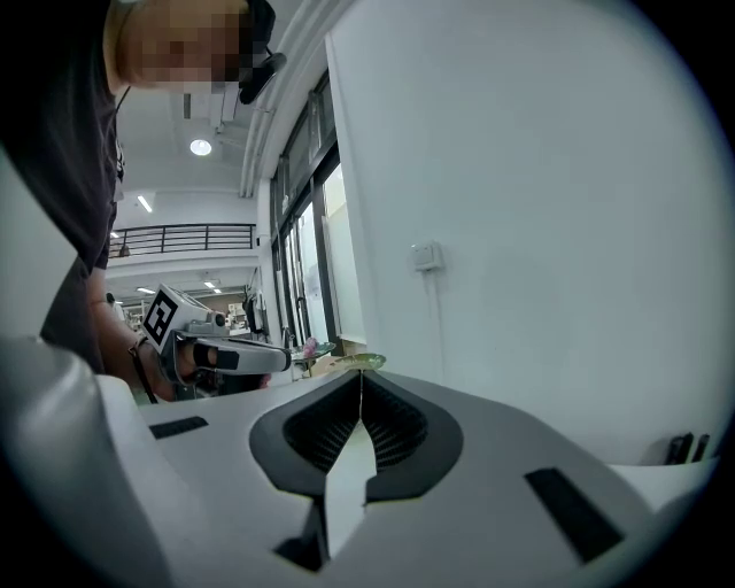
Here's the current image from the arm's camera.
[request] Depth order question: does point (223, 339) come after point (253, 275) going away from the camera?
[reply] no
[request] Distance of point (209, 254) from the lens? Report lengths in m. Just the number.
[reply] 3.82
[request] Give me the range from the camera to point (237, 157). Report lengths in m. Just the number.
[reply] 3.55
